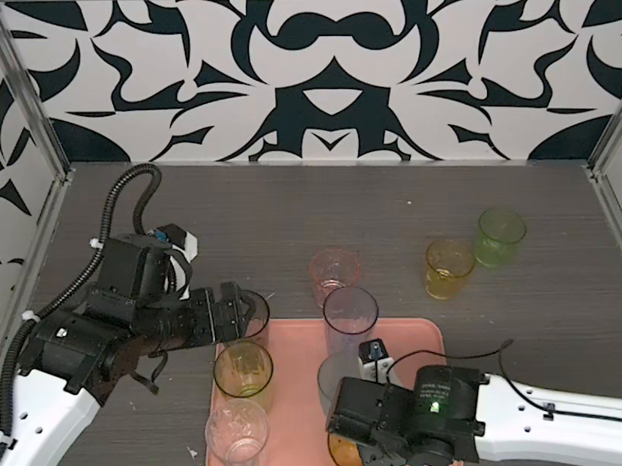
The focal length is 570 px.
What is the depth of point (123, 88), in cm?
113.8
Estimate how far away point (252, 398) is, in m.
0.761
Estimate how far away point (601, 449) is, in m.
0.453
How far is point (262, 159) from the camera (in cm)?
128.3
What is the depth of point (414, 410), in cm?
52.2
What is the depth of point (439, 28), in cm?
104.6
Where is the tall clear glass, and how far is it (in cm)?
(238, 438), 84.8 cm
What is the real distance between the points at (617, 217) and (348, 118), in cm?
61.8
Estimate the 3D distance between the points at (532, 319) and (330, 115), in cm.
56.4
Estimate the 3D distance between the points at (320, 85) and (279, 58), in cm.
10.6
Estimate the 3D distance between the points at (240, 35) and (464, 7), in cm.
40.7
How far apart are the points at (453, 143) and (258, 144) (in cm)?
43.0
